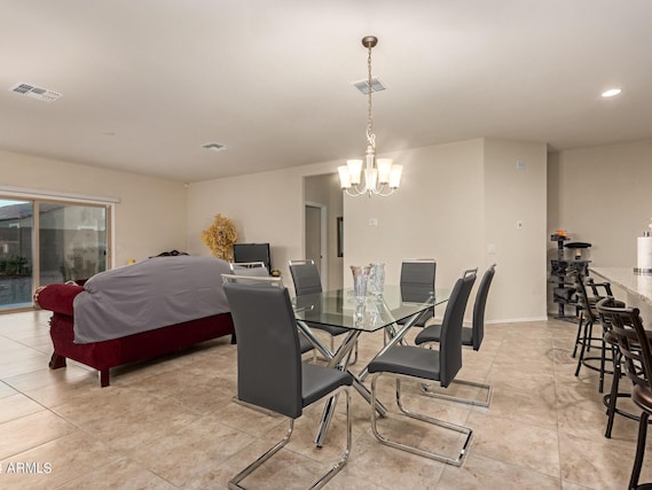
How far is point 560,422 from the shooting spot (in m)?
2.25

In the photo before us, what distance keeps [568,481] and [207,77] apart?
3.73m

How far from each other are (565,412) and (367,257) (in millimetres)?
3818

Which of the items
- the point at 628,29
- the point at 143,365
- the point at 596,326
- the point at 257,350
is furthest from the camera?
the point at 596,326

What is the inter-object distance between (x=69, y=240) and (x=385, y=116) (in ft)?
20.8

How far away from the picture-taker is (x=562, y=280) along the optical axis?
521 centimetres

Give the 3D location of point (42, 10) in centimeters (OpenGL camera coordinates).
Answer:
(-177, 147, -233)

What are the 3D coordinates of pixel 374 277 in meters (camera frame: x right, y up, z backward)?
(0.39, -0.25, -2.86)

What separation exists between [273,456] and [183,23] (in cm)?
273

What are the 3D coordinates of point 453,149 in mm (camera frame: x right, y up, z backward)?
(1839, 1372, -5151)

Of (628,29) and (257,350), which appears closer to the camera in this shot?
(257,350)

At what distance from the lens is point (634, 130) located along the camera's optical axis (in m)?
4.54

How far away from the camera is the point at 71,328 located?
10.2ft

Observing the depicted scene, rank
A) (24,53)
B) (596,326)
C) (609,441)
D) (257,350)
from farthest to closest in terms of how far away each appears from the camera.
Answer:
(596,326) → (24,53) → (609,441) → (257,350)

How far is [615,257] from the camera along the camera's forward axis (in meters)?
5.21

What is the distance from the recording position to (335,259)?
7.96 meters

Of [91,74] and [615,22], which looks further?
[91,74]

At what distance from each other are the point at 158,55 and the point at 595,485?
3849mm

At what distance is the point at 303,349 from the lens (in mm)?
2638

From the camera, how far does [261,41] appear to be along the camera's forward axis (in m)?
2.63

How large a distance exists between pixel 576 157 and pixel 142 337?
6276 mm

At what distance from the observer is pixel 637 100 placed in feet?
11.8

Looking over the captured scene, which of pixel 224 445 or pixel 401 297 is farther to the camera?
pixel 401 297
